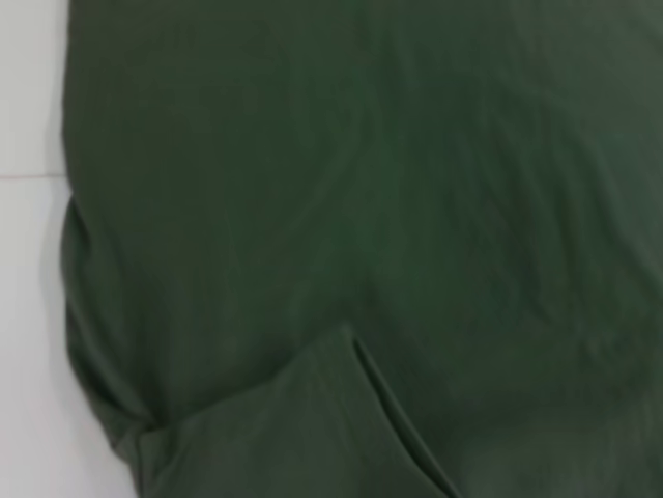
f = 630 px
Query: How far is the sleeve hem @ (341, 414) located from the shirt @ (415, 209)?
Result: That's roughly 12.0 centimeters.
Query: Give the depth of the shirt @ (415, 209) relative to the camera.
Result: The depth is 33.8 centimeters.
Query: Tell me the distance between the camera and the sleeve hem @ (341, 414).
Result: Depth: 27.7 centimeters.
